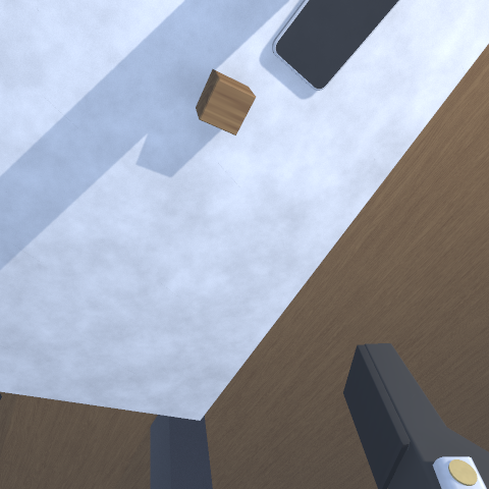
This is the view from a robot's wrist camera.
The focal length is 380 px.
**gripper pushed 20 cm where it points... still short of the phone at pixel (327,36)?**
yes

**State the lateral offset of the cube at pixel (224,102) with respect to the gripper tips.**
For the cube at pixel (224,102): 3 cm to the right.

**What's the horizontal offset of the phone at pixel (327,36) from the tool tip in this view?**
12 cm to the right, approximately.

**how far is point (234,115) off the gripper centerline, left or right?**
I'd say 4 cm to the right.

**Right or left: which way to slide the gripper toward point (9,39)?**
I'm going with left.

